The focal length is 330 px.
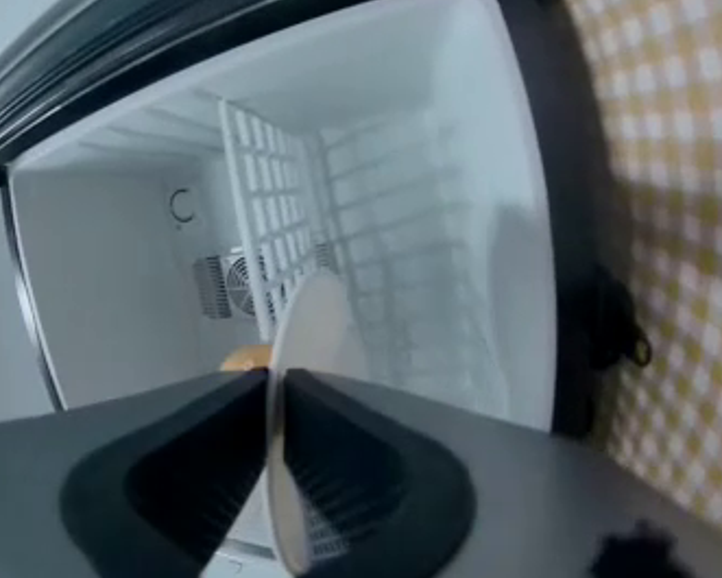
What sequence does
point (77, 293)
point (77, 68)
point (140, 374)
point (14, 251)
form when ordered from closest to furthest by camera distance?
point (77, 68), point (14, 251), point (77, 293), point (140, 374)

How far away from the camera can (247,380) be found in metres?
0.101

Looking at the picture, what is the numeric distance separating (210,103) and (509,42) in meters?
0.192

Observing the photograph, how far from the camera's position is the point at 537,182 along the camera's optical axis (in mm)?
161

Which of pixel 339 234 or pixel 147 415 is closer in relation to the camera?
pixel 147 415

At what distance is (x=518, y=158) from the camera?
0.168 metres

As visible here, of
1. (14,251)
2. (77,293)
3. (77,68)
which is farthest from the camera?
(77,293)

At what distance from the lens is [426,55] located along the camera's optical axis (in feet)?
0.634

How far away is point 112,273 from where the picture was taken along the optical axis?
1.030 feet

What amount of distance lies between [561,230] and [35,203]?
42.2cm

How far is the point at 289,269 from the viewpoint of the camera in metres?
0.282

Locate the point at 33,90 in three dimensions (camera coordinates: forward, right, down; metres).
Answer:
(0.113, -0.198, -0.112)

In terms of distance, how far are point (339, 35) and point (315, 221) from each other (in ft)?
0.808

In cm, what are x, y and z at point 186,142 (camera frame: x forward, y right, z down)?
(26.5, -16.6, -13.7)

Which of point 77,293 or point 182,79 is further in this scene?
point 77,293

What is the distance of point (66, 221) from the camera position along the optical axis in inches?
9.85

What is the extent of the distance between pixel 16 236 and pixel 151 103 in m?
0.212

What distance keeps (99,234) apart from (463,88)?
15.37 inches

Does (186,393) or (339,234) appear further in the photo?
(339,234)

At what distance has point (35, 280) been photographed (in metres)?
0.224

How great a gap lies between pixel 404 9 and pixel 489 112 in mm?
82

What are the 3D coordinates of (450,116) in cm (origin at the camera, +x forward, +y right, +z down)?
(28.5, 9.1, -15.6)

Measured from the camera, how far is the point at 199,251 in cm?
40.9
